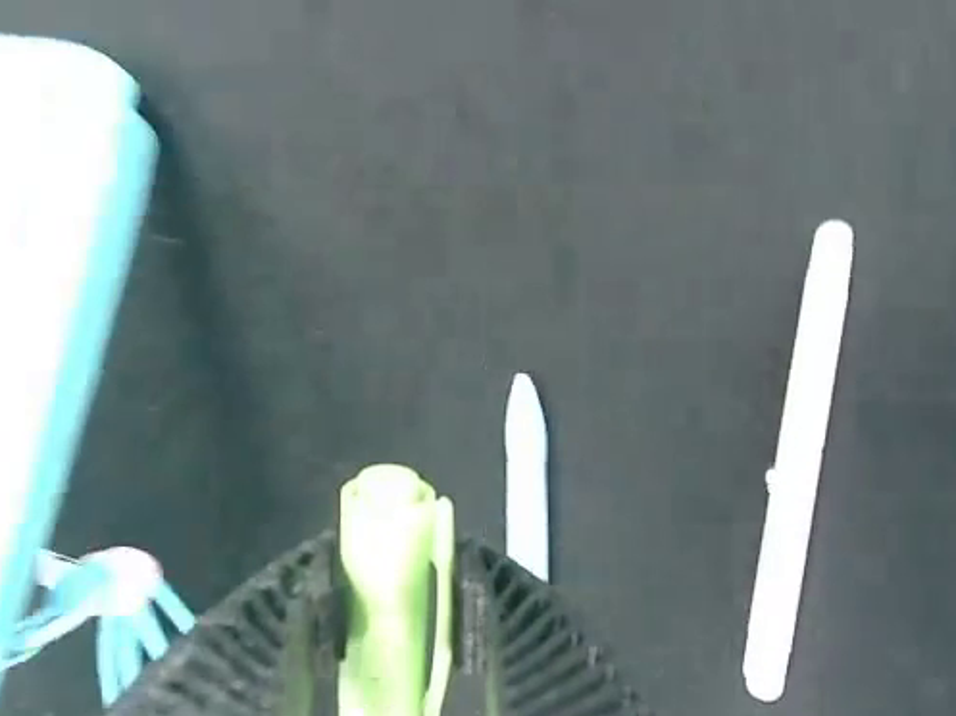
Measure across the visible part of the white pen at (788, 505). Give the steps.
Physical size ≈ 15.4 cm
Opposite edges: (758, 698), (833, 221)
Size in the image = sqrt((833 - 758)^2 + (698 - 221)^2) = 483 px
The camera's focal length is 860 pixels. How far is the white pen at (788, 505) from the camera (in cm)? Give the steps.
Distance from the camera = focal length * physical size / size in the image = 860 * 15.4 / 483 = 27.4 cm
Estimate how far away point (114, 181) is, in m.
0.266
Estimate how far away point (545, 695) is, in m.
0.099
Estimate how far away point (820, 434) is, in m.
0.277
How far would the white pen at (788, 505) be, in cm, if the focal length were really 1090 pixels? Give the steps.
Distance from the camera = focal length * physical size / size in the image = 1090 * 15.4 / 483 = 34.8 cm
